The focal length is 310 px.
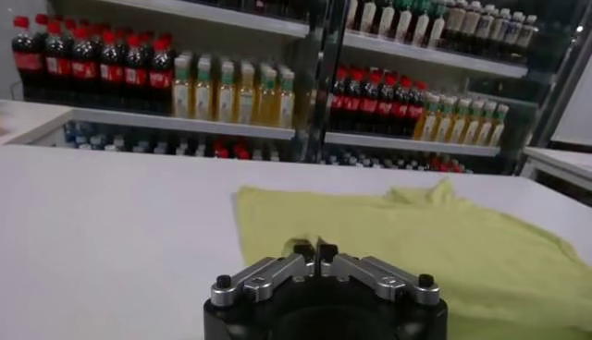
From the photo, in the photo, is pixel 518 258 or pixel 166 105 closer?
pixel 518 258

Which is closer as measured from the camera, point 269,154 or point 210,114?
point 210,114

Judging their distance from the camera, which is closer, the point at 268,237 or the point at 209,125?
the point at 268,237

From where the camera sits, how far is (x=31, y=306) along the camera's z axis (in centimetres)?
25.2

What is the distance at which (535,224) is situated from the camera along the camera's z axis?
557 mm

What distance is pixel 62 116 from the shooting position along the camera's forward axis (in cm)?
69.7

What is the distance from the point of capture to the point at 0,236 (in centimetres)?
31.8

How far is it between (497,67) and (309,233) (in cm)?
129.5

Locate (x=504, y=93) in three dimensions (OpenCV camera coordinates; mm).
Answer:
(982, -382, 1424)

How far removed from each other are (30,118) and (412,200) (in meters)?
0.799

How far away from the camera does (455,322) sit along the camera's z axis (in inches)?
12.19

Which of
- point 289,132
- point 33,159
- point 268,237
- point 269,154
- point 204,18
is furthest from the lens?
point 269,154

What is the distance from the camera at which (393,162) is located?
4.892ft

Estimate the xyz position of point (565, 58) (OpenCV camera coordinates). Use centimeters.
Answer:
(105.5, -45.5, 118.5)

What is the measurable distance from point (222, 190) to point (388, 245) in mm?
264

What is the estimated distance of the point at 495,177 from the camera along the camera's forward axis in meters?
0.787

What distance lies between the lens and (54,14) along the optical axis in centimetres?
110.5

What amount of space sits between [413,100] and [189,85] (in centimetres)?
86.4

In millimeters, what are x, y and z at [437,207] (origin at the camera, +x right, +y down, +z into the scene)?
(261, 60, 559)

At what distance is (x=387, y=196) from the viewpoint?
0.567m

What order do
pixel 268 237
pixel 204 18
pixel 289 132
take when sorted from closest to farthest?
pixel 268 237, pixel 204 18, pixel 289 132

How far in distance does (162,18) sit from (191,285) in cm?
119.8

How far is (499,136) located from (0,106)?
1.758 metres
